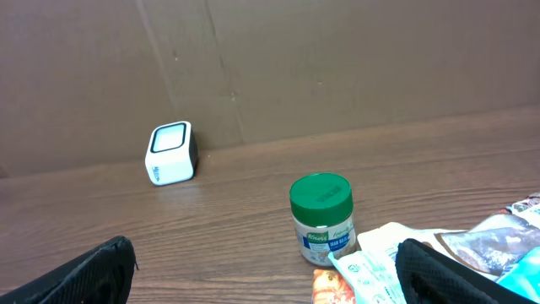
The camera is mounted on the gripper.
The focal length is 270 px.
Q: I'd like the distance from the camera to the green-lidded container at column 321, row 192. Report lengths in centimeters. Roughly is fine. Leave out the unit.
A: 28
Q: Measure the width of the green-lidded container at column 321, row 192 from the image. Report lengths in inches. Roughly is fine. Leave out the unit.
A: 2
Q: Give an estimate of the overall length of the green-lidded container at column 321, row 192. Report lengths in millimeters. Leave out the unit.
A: 98
